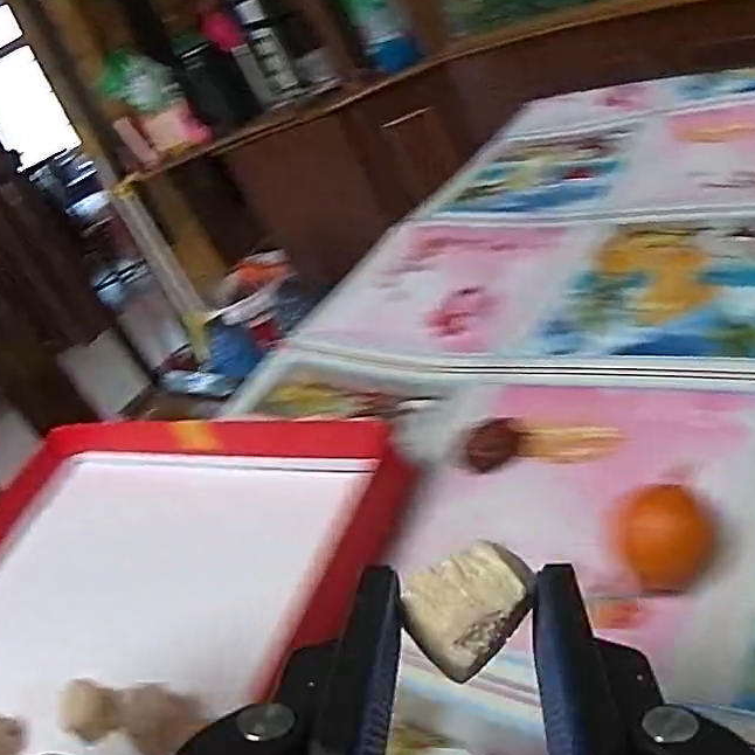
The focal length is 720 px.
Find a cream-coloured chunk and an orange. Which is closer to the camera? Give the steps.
Cream-coloured chunk: pixel (468, 607), depth: about 11.1 cm
Orange: pixel (662, 532), depth: about 20.4 cm
Depths: 11.1 < 20.4
Closer to the camera: cream-coloured chunk
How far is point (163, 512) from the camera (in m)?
0.342
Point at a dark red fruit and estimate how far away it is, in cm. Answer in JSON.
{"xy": [491, 444], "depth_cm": 29.1}
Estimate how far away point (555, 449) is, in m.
0.291
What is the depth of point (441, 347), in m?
0.386
